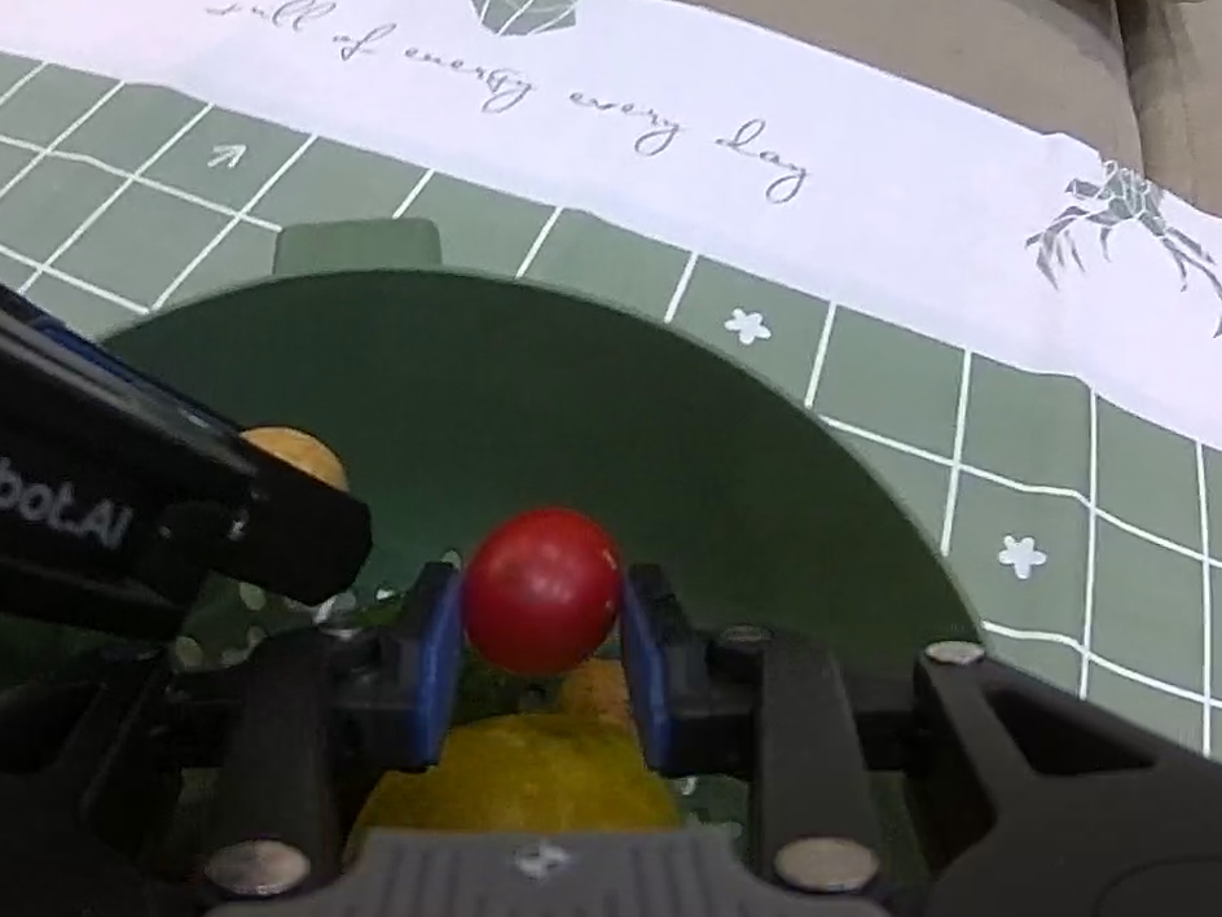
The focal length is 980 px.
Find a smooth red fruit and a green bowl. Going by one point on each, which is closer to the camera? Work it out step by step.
Smooth red fruit: at (541, 580), depth ≈ 13.9 cm
Green bowl: at (469, 399), depth ≈ 19.5 cm
Compare the depths: 13.9 < 19.5
Closer: smooth red fruit
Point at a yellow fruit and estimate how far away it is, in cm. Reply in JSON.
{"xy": [533, 773], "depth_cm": 14.6}
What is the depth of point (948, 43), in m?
0.420
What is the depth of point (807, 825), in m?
0.061
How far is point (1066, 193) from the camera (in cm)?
34.6
